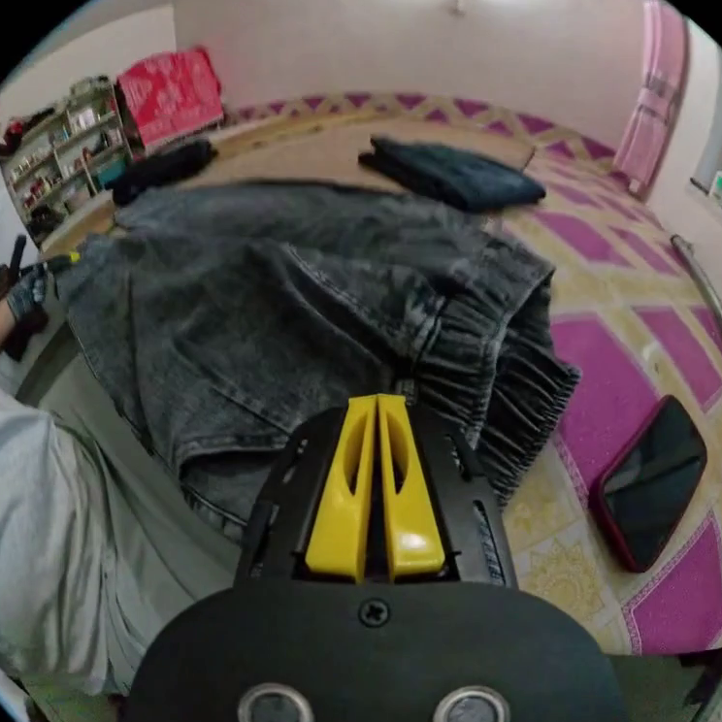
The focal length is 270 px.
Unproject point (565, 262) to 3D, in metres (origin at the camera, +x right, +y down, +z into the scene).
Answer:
(0.320, -0.170, 0.354)

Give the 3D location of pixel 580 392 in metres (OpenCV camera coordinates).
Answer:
(0.206, 0.023, 0.206)

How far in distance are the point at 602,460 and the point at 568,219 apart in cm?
57.4

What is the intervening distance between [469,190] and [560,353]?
0.333 meters

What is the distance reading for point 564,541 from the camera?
13.0 cm

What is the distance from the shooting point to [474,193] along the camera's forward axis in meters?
0.405

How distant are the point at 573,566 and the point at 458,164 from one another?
0.707 meters

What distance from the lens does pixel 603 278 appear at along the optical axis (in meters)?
0.335

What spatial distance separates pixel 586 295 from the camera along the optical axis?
0.997ft

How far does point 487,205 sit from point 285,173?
1.708 ft

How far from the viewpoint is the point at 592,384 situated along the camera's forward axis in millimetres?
211

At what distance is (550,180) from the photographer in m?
0.681

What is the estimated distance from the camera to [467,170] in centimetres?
49.3

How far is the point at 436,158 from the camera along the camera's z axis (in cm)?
53.0

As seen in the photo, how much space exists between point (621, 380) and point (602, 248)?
0.376 m

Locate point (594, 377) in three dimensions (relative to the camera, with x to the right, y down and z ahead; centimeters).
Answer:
(23.6, 0.9, 21.7)

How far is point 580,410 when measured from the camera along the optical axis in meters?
0.195
